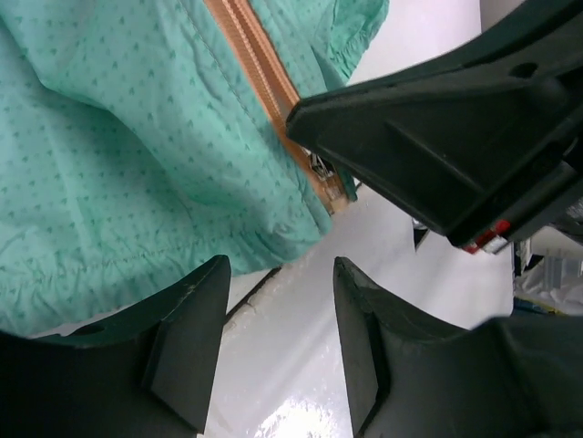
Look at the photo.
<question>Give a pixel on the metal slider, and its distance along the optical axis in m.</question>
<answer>(x=321, y=166), 0.147 meters</answer>
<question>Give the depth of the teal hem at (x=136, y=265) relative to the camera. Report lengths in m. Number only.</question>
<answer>0.162</answer>
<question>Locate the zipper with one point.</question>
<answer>(x=264, y=73)</answer>
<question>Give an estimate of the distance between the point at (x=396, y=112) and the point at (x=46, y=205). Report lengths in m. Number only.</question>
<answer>0.136</answer>
